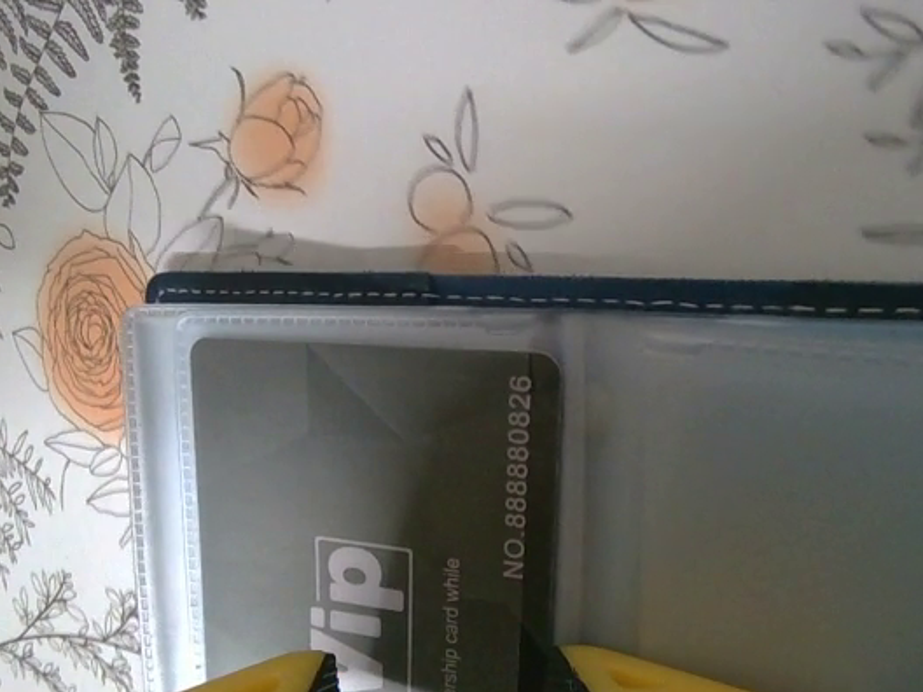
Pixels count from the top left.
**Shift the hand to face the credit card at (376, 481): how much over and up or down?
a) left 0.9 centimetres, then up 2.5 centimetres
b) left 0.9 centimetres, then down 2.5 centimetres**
a

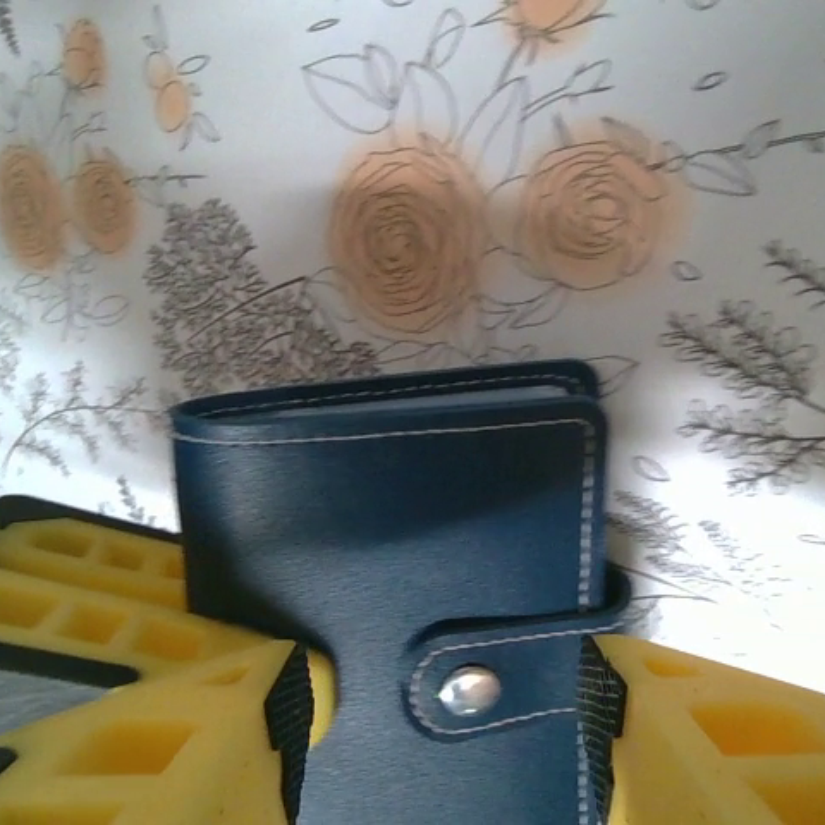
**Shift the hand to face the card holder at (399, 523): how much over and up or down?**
left 0.7 centimetres, then up 0.7 centimetres

